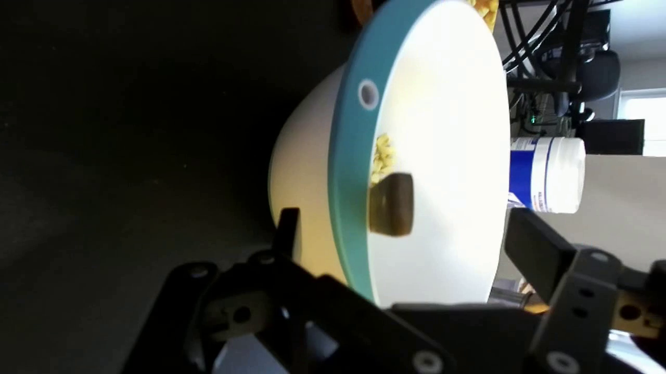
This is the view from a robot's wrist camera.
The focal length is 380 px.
[request] Distance of pixel 253,42 from the lens, in inches?
[reply] 12.9 inches
[request] Which lies at a shorter distance from the camera: pixel 635,217 or pixel 401,203?
[reply] pixel 401,203
[request] How far back from the lens is pixel 491,322, in inches?
[reply] 3.6 inches
